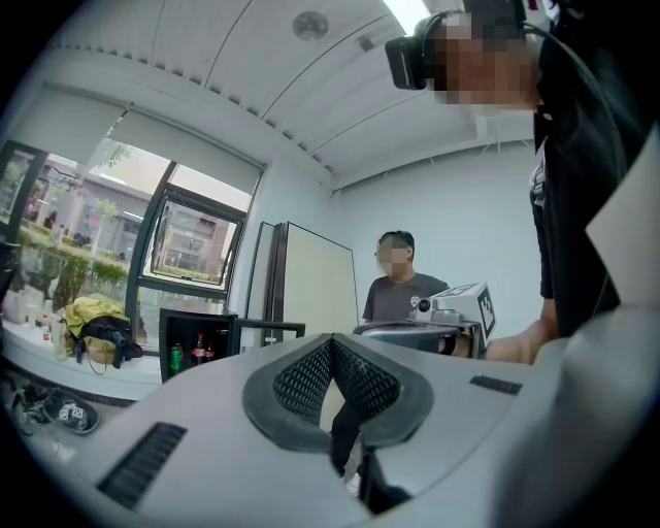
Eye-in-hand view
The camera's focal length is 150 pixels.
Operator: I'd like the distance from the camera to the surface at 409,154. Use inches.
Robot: 55.8 in
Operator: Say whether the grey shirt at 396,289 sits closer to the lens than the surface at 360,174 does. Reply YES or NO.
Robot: YES
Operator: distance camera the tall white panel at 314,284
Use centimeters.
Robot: 127.9 cm
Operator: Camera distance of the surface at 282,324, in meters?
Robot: 0.766 m
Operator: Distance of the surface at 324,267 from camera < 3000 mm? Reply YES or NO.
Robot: YES
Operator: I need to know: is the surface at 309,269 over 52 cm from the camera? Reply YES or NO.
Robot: YES
